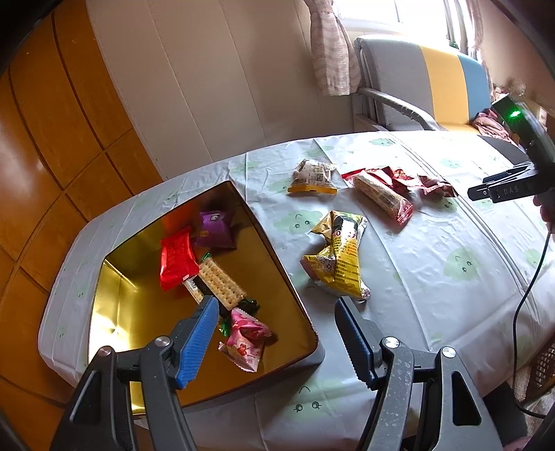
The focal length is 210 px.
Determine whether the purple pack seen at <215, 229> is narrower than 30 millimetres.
Nope
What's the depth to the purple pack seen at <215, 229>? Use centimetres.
~28.1 centimetres
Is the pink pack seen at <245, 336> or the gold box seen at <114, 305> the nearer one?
The pink pack
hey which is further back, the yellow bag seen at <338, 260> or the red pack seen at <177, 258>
The red pack
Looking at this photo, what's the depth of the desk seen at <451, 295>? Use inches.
~6.4 inches
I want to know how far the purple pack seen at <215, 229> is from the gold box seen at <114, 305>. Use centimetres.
~21.8 centimetres
